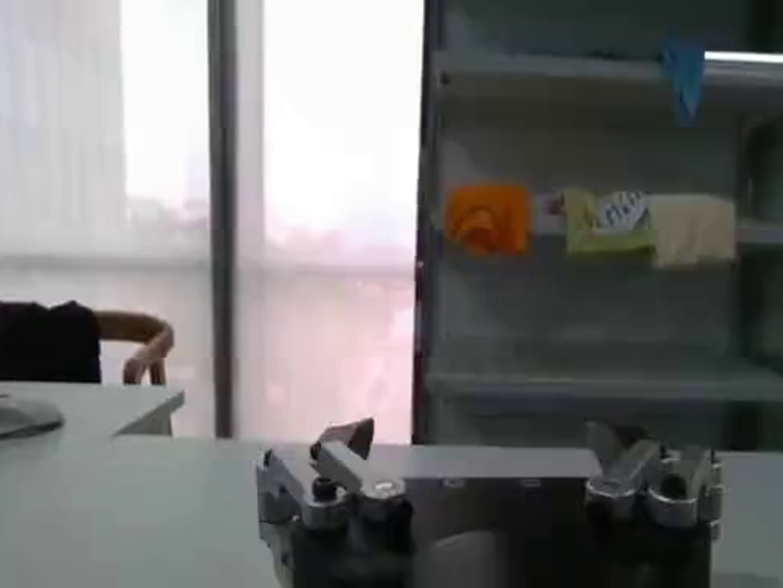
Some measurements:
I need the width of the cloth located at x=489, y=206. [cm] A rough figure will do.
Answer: around 18 centimetres
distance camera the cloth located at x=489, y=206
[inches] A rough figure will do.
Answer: around 45 inches
